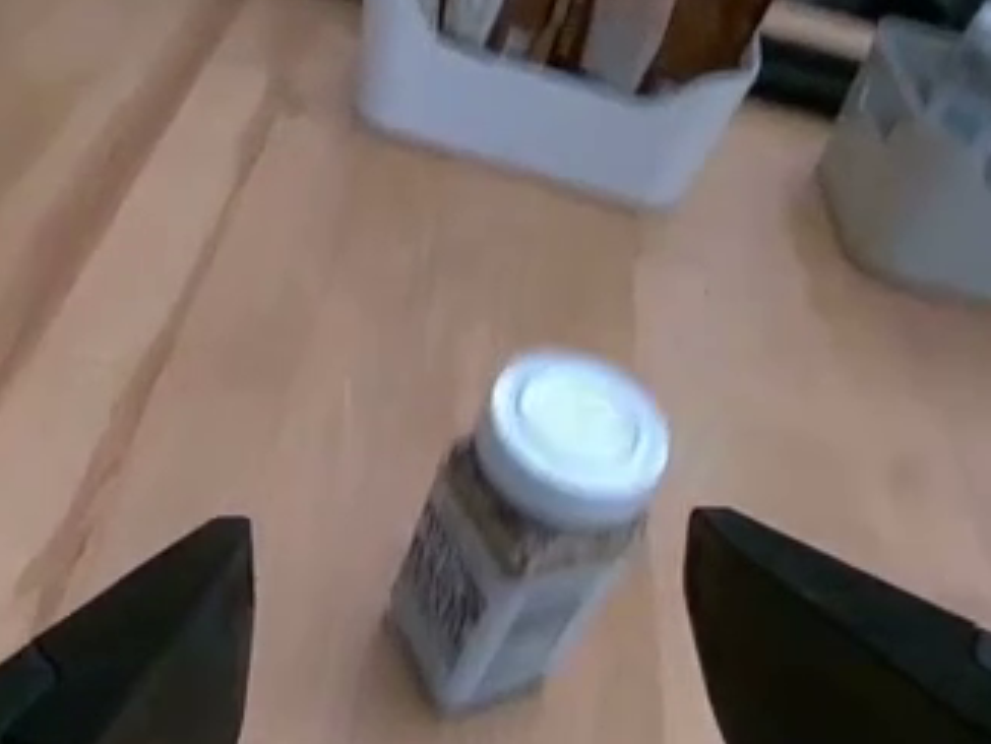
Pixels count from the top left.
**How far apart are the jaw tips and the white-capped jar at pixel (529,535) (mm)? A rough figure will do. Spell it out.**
one hundred thirty-one millimetres

